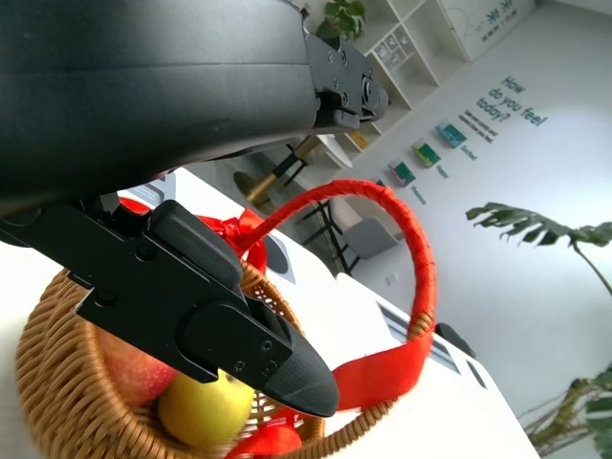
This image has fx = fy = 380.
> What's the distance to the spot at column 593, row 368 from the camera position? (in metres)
1.95 m
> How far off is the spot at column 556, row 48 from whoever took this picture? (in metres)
3.04 m
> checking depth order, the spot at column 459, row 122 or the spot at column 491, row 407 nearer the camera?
the spot at column 491, row 407
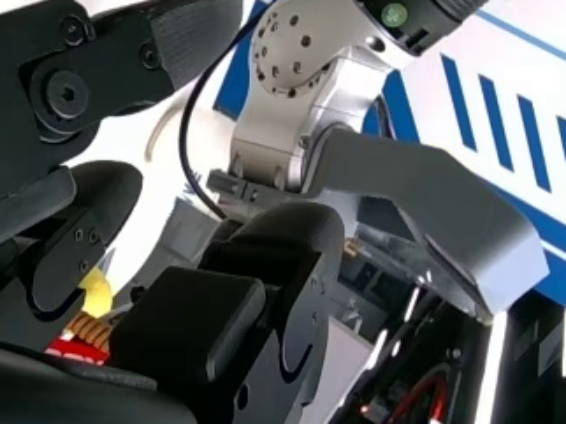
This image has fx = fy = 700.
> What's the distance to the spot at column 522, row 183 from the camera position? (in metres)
1.14 m
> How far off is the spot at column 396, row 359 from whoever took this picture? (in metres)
5.12 m
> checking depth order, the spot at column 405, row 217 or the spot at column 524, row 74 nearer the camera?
the spot at column 405, row 217
